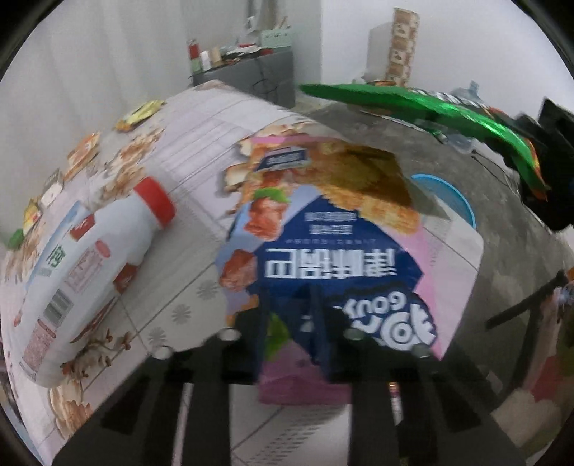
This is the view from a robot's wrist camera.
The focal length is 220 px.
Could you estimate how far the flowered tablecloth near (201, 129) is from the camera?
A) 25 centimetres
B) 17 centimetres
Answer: A
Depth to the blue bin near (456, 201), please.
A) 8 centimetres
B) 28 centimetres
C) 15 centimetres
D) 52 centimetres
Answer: D
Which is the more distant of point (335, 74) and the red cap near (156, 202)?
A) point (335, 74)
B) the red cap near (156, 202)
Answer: A
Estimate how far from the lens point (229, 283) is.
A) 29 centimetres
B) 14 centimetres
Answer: B
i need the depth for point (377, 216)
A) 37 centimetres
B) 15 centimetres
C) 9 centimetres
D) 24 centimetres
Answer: B
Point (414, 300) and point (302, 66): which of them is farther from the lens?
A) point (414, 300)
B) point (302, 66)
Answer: B
